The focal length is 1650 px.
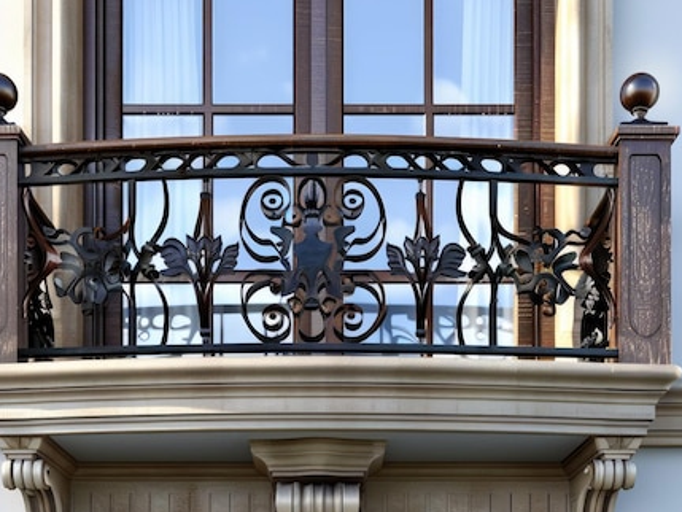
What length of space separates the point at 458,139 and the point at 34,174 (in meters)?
1.74

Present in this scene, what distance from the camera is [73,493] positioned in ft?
23.3

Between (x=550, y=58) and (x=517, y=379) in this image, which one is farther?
(x=550, y=58)

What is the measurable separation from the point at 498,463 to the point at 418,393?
0.88 m

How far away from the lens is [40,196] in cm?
726

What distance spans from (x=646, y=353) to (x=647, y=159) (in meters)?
0.79

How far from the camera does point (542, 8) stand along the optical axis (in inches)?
305

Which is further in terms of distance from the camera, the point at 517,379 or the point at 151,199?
the point at 151,199

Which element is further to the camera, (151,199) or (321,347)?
(151,199)

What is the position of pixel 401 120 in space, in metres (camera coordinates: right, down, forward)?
(0.28, -0.64, 7.75)

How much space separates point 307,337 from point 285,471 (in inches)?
21.8

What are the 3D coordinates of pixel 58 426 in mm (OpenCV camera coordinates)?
(-1116, 674, 6497)

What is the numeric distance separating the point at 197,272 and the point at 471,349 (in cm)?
113

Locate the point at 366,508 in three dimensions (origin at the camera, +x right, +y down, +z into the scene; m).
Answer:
(0.11, 1.08, 7.11)

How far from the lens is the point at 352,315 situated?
6666 mm

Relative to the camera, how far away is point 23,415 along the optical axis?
256 inches

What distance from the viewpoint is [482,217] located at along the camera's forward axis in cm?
762

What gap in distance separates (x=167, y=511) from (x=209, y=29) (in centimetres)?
228

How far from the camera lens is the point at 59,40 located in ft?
24.1

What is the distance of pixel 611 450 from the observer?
666 centimetres

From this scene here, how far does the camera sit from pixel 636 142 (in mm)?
6706
